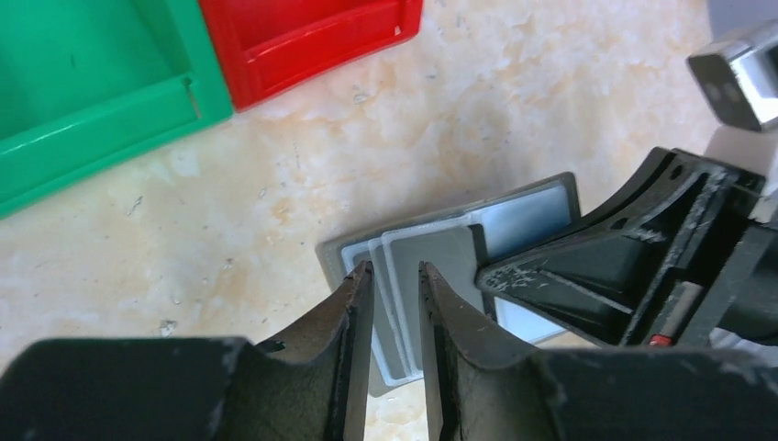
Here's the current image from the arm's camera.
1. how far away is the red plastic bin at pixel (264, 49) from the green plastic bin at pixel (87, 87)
8.8 centimeters.
